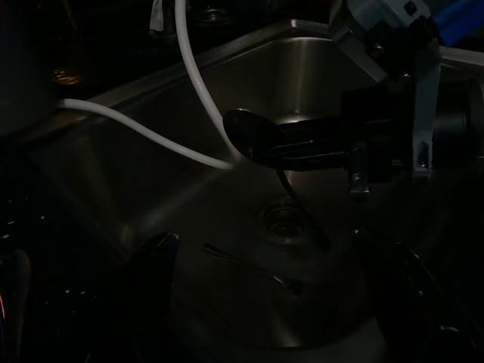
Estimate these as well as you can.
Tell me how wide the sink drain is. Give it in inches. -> 2.8in
